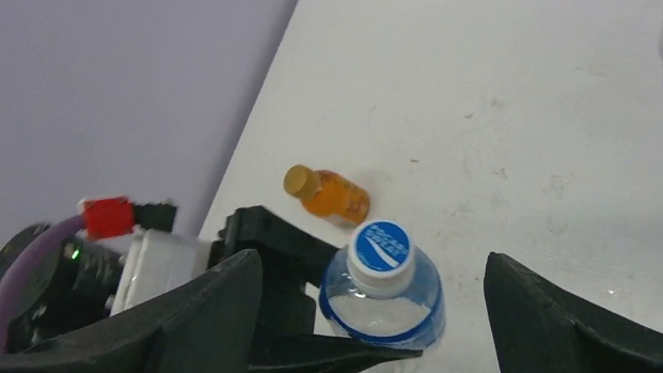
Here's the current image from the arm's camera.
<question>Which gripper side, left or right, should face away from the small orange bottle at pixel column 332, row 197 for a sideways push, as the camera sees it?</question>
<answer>right</answer>
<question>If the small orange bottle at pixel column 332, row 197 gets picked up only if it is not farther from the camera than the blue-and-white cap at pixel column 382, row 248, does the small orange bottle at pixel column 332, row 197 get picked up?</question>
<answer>no</answer>
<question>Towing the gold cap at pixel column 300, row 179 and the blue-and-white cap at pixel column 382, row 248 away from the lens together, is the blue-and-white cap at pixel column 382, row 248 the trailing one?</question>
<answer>yes</answer>
